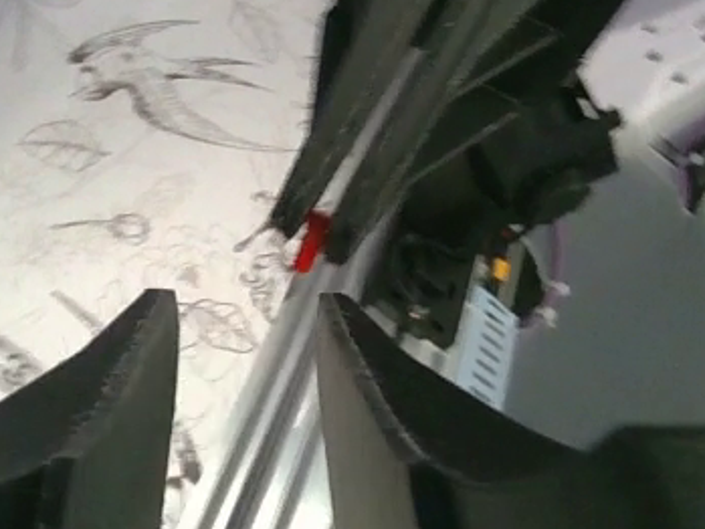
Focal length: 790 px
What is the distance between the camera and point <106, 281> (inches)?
15.8 inches
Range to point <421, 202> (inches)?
20.6 inches
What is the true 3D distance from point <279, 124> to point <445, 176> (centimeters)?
11.6 centimeters
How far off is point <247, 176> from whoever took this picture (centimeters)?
49.2 centimeters
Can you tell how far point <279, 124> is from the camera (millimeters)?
531 millimeters
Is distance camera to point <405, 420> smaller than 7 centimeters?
nope
